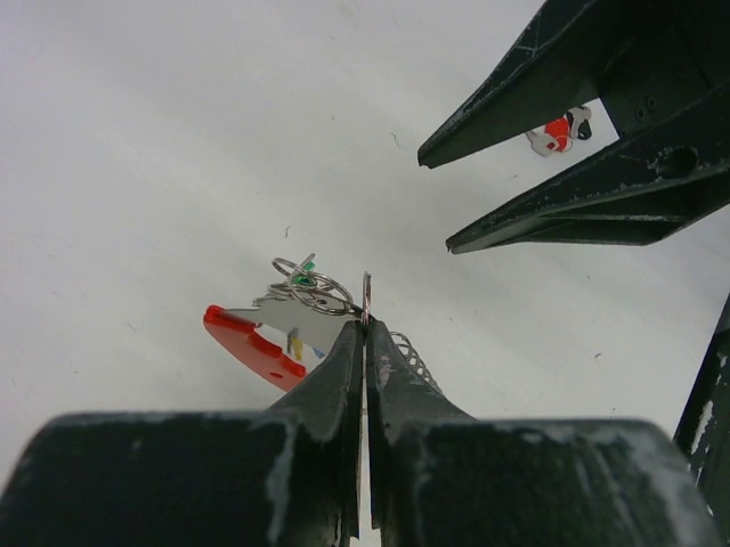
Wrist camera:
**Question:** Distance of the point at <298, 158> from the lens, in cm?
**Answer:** 36.4 cm

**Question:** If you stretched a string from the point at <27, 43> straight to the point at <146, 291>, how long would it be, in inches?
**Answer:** 10.3 in

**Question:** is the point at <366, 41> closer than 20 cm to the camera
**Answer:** nope

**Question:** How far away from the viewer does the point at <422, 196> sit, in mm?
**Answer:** 368 mm

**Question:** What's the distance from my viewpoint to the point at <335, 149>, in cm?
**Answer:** 37.6 cm

